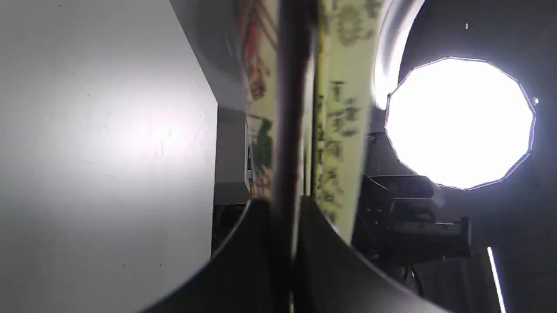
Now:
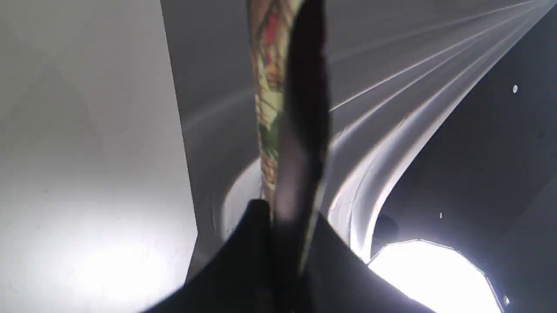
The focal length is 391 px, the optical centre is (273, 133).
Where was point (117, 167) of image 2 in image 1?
[73, 59]
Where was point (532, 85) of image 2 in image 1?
out of view
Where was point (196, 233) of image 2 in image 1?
[215, 103]
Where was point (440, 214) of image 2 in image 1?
[469, 27]
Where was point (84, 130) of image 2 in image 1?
out of view
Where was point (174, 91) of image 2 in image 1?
out of view
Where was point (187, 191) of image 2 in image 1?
[193, 62]
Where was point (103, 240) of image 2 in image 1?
[91, 158]
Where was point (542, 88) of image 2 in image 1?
out of view
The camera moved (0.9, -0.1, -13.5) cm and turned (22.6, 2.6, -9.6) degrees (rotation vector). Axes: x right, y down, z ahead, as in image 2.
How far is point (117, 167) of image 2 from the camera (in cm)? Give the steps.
Same point in image 1: (73, 59)
Lens distortion: small
Without the rotation = (73, 59) rotated by (-22.6, -2.6, 9.6) degrees = (55, 180)
Parallax in x = 55 - 117 = -62 px
Pixels from centre = 55 - 273 = -218 px
Depth = (focal length * move right - pixels from centre * move ahead) / parallax = (391 * 0.9 - (-218) * (-13.5)) / (-62) = (351.9 - 2943) / (-62) = -2591.1 / (-62) = 41.8 cm
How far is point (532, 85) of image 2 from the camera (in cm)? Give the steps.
Same point in image 1: out of view, so can't triangulate
Estimated depth: about 317.8 cm
